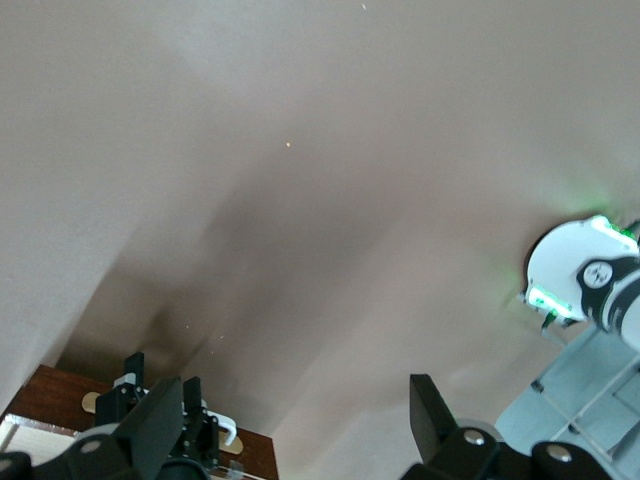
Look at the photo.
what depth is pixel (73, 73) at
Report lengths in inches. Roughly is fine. About 17 in from the camera.
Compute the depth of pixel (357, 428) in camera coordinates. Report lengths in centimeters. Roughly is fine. I'd estimate 75 cm.
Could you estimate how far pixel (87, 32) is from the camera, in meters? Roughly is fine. About 0.42 m.
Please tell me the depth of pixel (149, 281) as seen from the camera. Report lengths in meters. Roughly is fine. Maybe 0.55 m.
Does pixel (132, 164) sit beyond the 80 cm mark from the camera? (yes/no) No
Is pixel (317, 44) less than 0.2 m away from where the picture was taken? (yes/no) No
